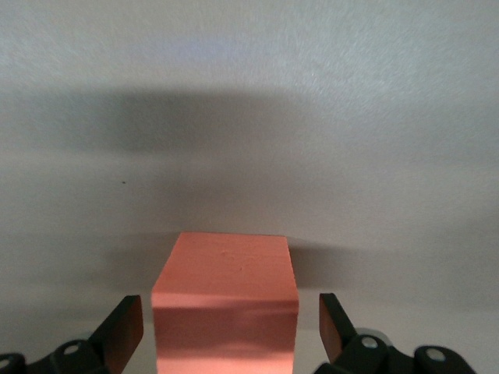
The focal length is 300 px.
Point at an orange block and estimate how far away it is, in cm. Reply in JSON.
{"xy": [226, 294], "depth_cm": 12.4}
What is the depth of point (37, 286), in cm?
19.0
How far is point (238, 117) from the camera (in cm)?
15.6
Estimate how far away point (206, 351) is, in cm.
12.9
